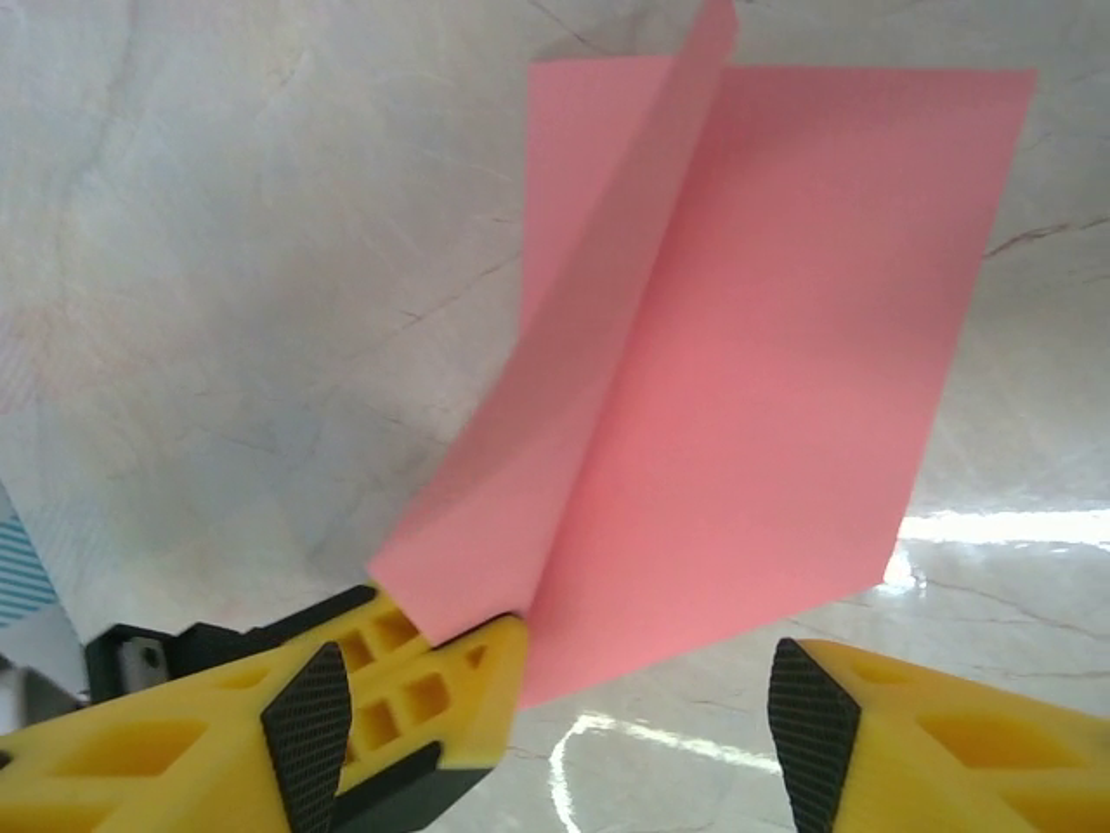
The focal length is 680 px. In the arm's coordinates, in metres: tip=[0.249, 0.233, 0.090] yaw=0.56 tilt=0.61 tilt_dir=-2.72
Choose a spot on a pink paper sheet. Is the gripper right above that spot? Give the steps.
Pink paper sheet: at (737, 495)
Spot straight below the gripper: (757, 462)
Gap right in the image ≈ -0.004 m
Gap up in the image ≈ -0.010 m
Image right, in the arm's axes = (cos(yaw), sin(yaw)) = (cos(0.56), sin(0.56)) = (0.847, 0.531)
Image up, in the arm's axes = (-sin(yaw), cos(yaw)) = (-0.531, 0.847)
Move = gap right × image right + gap up × image up = -0.004 × (0.847, 0.531) + (-0.010) × (-0.531, 0.847) = (0.002, -0.011) m
Target = tip + move = (0.249, 0.233) + (0.002, -0.011) = (0.251, 0.222) m
Length of the move = √(0.002² + (-0.011)²) = 0.011 m
Lined up (within 0.02 m)? 0.011 < 0.02, so yes
